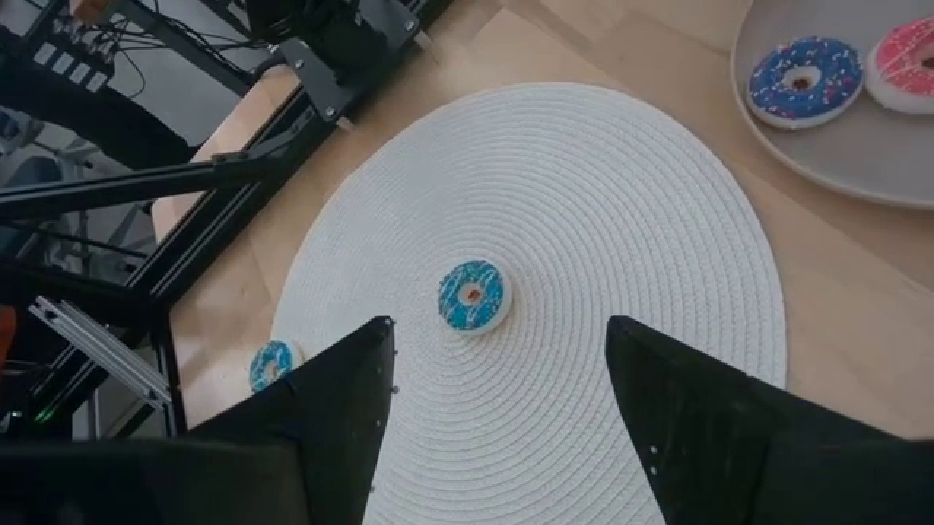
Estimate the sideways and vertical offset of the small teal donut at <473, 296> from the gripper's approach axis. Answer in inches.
left by 0.3, then down by 2.7
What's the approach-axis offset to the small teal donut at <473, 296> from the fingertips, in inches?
6.9
